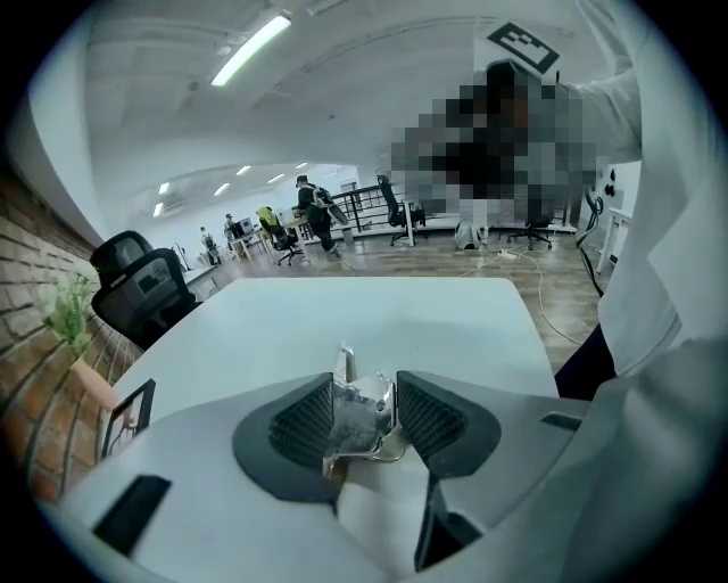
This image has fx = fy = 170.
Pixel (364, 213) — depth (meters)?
Looking through the camera, pixel (364, 213) is about 3.43 m away.
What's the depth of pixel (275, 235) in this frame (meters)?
From the lens, pixel (275, 235) is about 2.71 m away.
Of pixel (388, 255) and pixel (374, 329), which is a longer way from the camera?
Of pixel (388, 255) and pixel (374, 329), the one sitting further away is pixel (388, 255).
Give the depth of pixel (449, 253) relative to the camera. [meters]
The depth of pixel (449, 253) is 2.05 m.
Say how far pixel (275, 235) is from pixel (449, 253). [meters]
Measured point to point, pixel (275, 235) and pixel (449, 253) are 2.76 m apart.
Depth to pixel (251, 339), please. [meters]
The estimated depth of pixel (251, 339) from the camera is 0.25 m.
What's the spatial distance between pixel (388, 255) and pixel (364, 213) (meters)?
Going straight from pixel (388, 255) to pixel (364, 213) covers 1.57 m.
